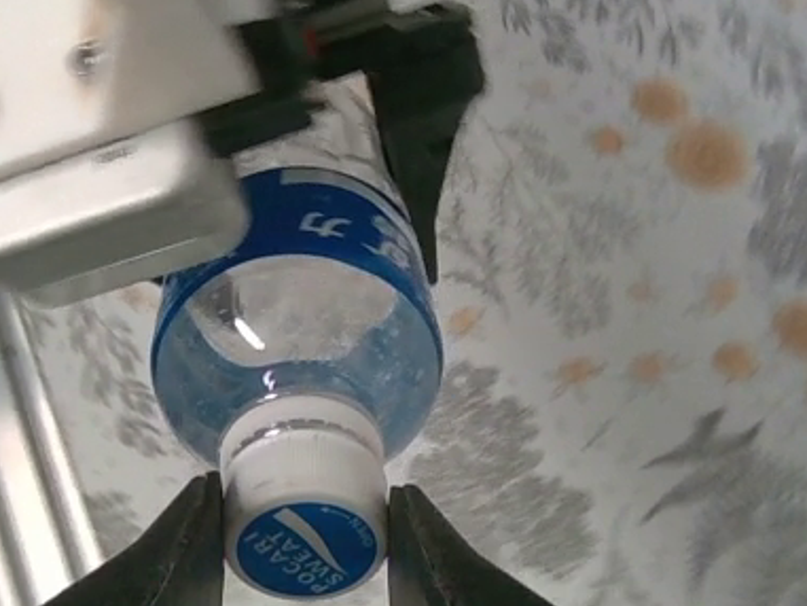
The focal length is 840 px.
What is the depth gap between the gripper fingertips and the blue-label bottle at (303, 340), along the approach direction only? Tell me briefly.

It's 35 mm.

what is distance of the white cap at (303, 547) to the camera
Tell me briefly.

Looks like 137 mm.

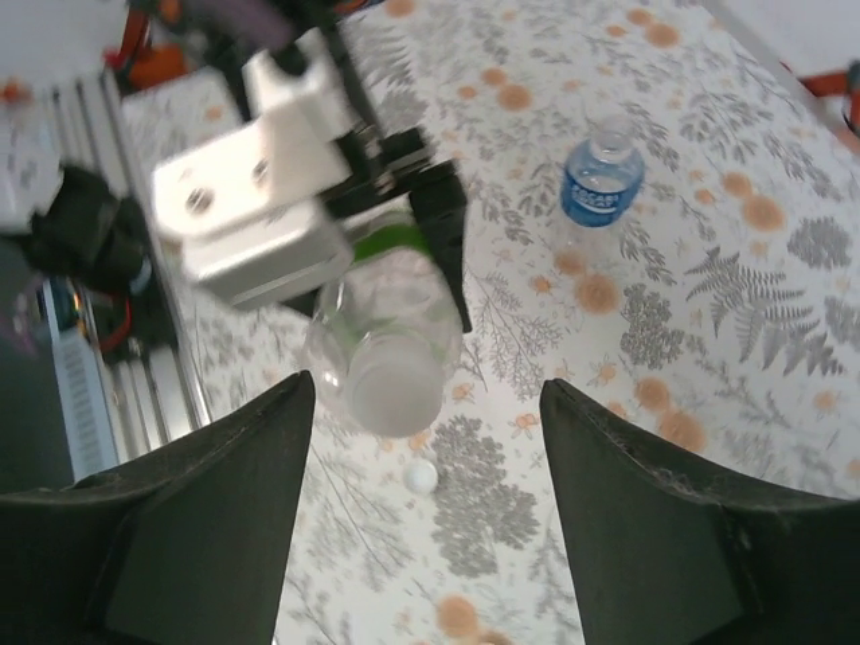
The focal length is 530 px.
What is the depth gap between the gripper fingertips and the blue-labelled bottle, along the approach direction only? Tell me briefly.

It's 266 mm.

what is distance of the loose white cap to the camera
Tell me briefly.

Looks like 453 mm.

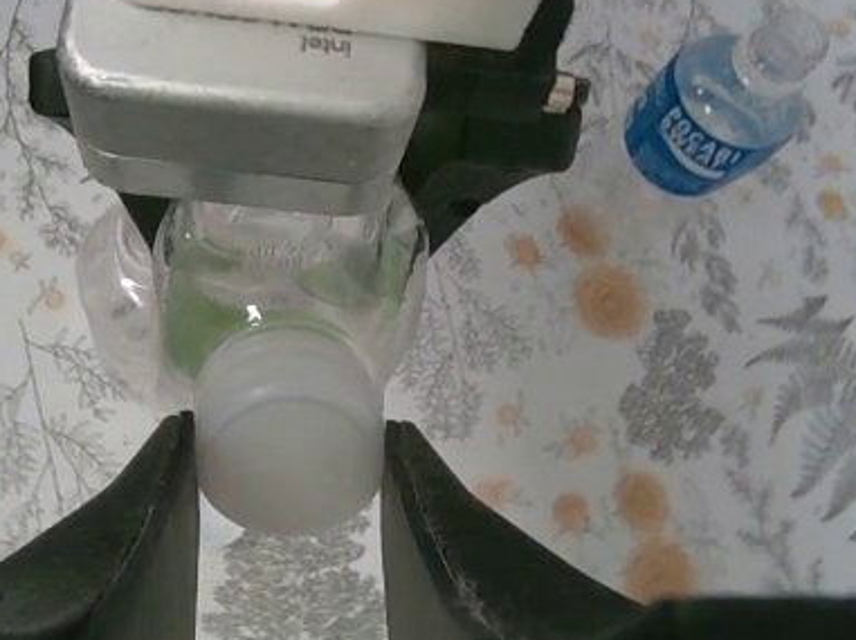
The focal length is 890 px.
What is the depth gap between the gripper fingertips and the blue-labelled bottle at (720, 106), along the approach direction only? Tell me briefly.

It's 232 mm.

